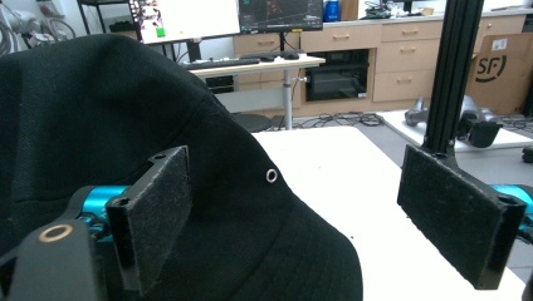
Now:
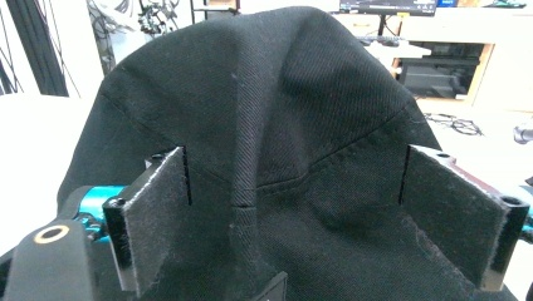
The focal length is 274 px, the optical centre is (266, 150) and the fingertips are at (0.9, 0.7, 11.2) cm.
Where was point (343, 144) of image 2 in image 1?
[167, 143]
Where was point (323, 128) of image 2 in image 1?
[147, 132]
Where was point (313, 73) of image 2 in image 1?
[122, 88]
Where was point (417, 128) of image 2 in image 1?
[215, 118]
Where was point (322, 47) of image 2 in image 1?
[127, 66]
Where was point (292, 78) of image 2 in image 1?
[104, 94]
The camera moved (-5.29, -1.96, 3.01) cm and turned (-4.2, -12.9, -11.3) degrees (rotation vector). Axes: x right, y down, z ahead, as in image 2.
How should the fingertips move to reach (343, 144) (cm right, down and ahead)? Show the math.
In image 1: (167, 143)
Lens distortion: small
Corrected for the turn = (167, 143) rotated by (4.2, 12.9, 11.3) degrees = (237, 111)
Shift in x = 237 - 343 = -106 px
Pixels from centre = 237 - 266 = -29 px
Depth = (focal length * move right - pixels from centre * move ahead) / shift = (274 * (-5.29) - (-29) * 3.01) / (-106) = (-1449.46 - (-87.29)) / (-106) = -1362.17 / (-106) = 12.9 cm
Right of the camera = (x - centre x) * depth / focal length = (343 - 266) * 12.9 / 274 = 3.6 cm
Down from the camera = (y - centre y) * depth / focal length = (144 - 150) * 12.9 / 274 = -0.3 cm
From the fingertips = (right, down, depth) - fingertips = (3.6, -0.3, 12.9) - (0.9, 0.7, 11.2) = (2.7, -1.0, 1.7) cm
Between the fingers? no
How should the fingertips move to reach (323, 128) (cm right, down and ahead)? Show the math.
In image 1: (147, 132)
Lens distortion: small
Corrected for the turn = (147, 132) rotated by (4.2, 12.9, 11.3) degrees = (221, 98)
Shift in x = 221 - 323 = -102 px
Pixels from centre = 221 - 266 = -45 px
Depth = (focal length * move right - pixels from centre * move ahead) / shift = (274 * (-5.29) - (-45) * 3.01) / (-102) = (-1449.46 - (-135.45)) / (-102) = -1314.01 / (-102) = 12.9 cm
Right of the camera = (x - centre x) * depth / focal length = (323 - 266) * 12.9 / 274 = 2.7 cm
Down from the camera = (y - centre y) * depth / focal length = (128 - 150) * 12.9 / 274 = -1.0 cm
From the fingertips = (right, down, depth) - fingertips = (2.7, -1.0, 12.9) - (0.9, 0.7, 11.2) = (1.8, -1.7, 1.7) cm
Between the fingers? no
